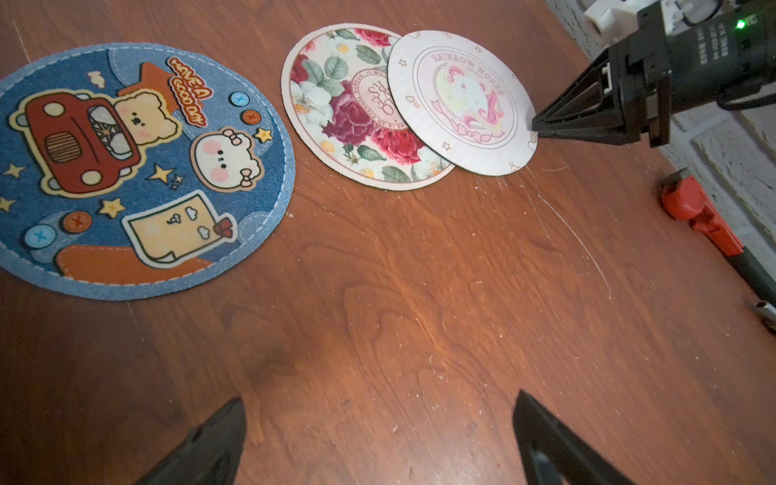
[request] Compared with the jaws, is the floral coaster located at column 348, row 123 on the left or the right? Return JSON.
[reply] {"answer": "left"}
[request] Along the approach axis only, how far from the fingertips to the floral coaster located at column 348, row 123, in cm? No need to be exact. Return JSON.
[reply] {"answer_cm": 20}
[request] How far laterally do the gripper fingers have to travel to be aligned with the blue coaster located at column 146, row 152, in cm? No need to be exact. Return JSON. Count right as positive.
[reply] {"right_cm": -16}
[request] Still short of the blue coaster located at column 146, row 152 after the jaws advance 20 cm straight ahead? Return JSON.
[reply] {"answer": false}
